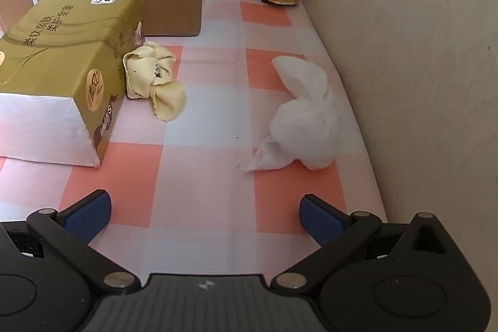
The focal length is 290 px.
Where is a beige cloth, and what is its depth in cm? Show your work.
Position in the image: (149, 63)
Edge pixels: (127, 90), (172, 77)
Size in the image = √((172 - 127)² + (90 - 77)²) = 47 px
True size ≈ 3.4 cm
Distance from the camera = focal length · true size / size in the image = 290 · 3.4 / 47 = 21.0 cm
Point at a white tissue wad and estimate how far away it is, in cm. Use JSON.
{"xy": [304, 128], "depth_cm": 16.5}
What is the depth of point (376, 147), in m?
0.18
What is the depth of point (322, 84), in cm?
17.8
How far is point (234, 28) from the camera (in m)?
0.28
